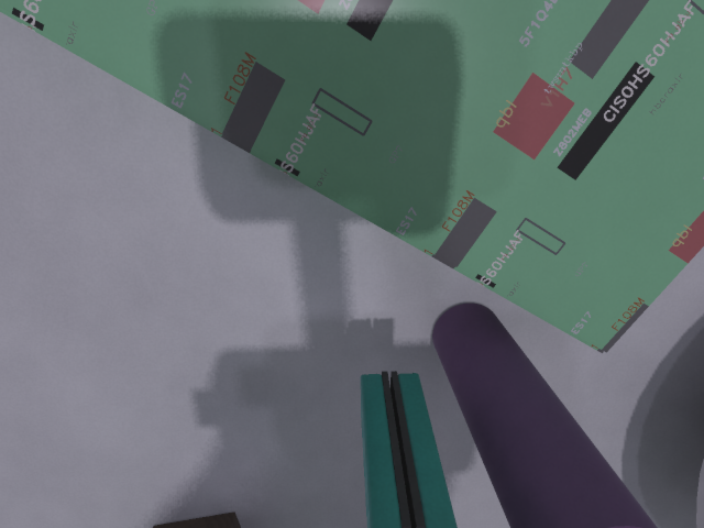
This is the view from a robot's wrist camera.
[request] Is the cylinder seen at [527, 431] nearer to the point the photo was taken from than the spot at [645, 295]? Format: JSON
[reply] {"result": true}
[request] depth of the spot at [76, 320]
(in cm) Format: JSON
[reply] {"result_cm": 13.2}
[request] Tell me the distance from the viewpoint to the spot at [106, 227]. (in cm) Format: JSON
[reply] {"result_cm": 12.2}
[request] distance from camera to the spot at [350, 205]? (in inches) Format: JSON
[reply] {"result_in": 3.9}
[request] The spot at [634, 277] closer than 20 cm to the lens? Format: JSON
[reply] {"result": true}
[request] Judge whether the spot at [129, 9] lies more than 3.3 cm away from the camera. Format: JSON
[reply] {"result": true}
